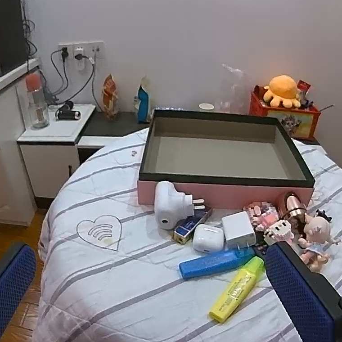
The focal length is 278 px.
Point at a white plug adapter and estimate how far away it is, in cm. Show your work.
Position in the image: (169, 204)
Edges: (173, 185), (173, 228)
Size in pixels = 228 − 185 = 43 px
True size ≈ 6.1 cm
Distance from the camera = focal length × true size ÷ size in pixels = 278 × 6.1 ÷ 43 = 39.4 cm
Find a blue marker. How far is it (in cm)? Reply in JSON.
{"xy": [212, 264], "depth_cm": 32.2}
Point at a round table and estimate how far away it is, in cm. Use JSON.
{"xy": [119, 300], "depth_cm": 29.3}
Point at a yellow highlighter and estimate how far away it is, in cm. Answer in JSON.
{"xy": [238, 288], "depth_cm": 28.9}
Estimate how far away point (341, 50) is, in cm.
116.0
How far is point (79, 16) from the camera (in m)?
1.226
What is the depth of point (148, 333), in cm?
25.9
